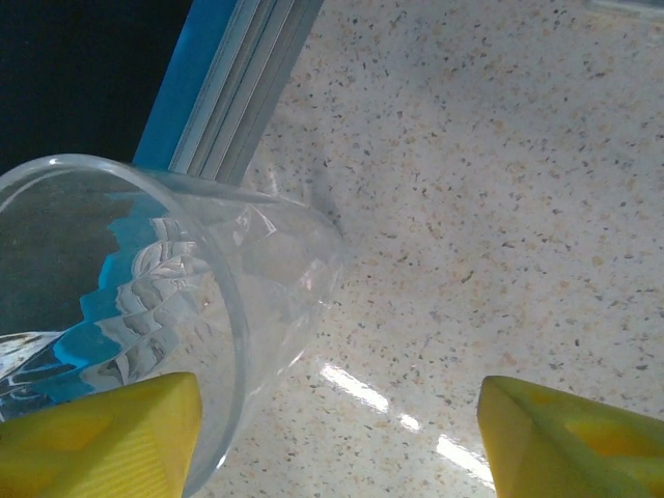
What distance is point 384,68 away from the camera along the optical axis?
0.199 meters

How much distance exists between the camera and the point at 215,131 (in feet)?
0.760

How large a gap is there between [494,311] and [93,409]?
0.573 feet

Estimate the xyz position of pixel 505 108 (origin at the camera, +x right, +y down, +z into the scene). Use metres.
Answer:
(0.081, -0.065, 0.186)

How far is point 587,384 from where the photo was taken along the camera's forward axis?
7.44 inches

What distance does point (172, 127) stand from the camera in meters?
0.245

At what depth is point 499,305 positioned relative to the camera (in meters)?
0.196

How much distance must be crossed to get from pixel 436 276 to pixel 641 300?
9.0 cm

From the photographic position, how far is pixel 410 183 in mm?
201

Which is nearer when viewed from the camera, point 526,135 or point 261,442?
point 526,135

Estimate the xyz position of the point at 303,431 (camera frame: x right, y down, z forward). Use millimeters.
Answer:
(-16, 105, 232)

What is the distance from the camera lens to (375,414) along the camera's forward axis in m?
0.219

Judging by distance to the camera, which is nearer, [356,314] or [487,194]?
[487,194]

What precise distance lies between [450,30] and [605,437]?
18.0 cm

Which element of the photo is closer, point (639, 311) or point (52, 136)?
point (639, 311)

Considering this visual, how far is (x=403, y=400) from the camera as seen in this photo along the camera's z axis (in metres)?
0.214

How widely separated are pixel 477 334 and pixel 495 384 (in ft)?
0.403

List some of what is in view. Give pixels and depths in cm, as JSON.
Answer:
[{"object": "metal frame rail", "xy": [233, 88], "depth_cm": 22.6}, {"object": "table", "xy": [499, 156], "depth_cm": 18.9}]
